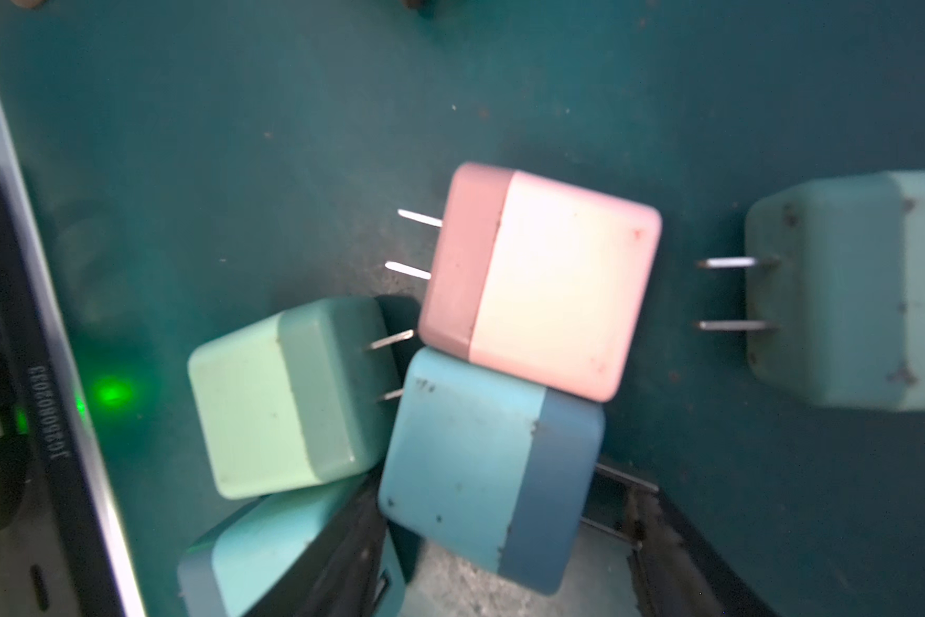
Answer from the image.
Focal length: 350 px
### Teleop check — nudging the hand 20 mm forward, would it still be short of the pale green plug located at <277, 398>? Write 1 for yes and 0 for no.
0

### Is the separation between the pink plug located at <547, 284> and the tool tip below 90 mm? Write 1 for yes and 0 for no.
1

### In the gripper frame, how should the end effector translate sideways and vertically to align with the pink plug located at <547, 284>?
To center the pink plug located at <547, 284> on the tool axis, the gripper moves 6 mm right and 57 mm up.

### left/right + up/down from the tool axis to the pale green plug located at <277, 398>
60 mm left and 27 mm up, roughly.

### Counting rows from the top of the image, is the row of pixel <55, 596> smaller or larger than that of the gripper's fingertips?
The row number is larger for pixel <55, 596>.

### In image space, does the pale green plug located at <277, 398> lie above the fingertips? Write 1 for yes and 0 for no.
1.

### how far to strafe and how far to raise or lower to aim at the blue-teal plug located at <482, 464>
8 mm left and 25 mm up, then it's aligned.

